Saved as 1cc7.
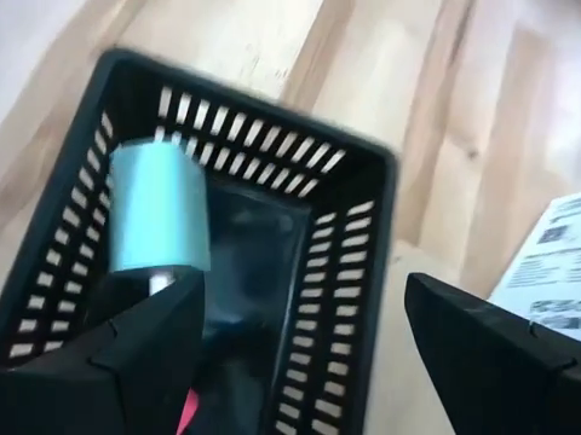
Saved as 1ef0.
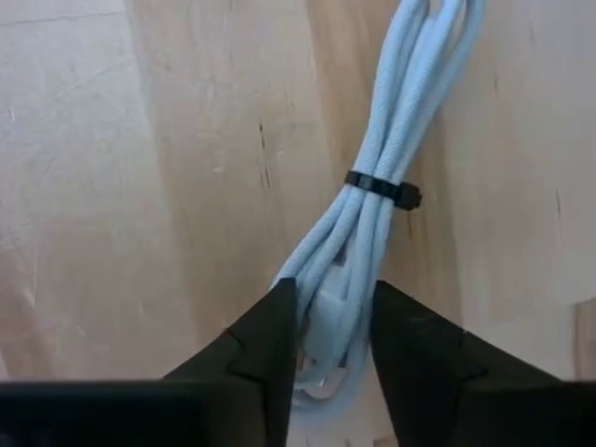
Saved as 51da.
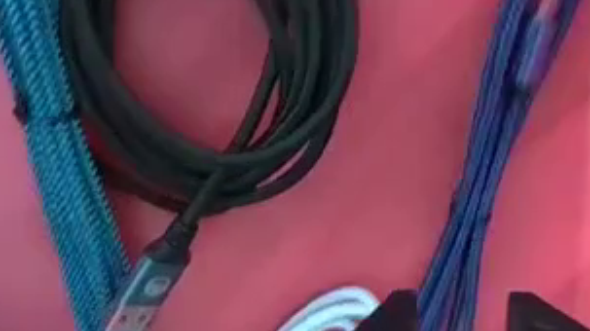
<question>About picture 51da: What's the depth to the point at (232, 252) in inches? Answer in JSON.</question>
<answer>{"answer_in": 8.2}</answer>
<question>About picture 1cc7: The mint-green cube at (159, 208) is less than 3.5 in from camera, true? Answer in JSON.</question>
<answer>{"answer": false}</answer>
